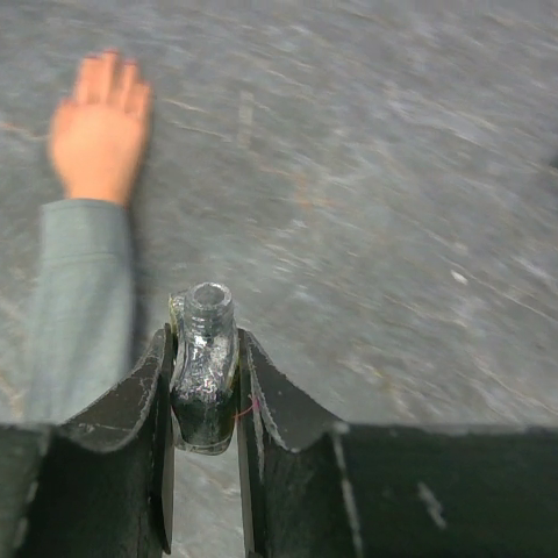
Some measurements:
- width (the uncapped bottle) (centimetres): 1.6
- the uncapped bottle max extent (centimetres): 4.5
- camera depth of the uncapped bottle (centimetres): 11.1
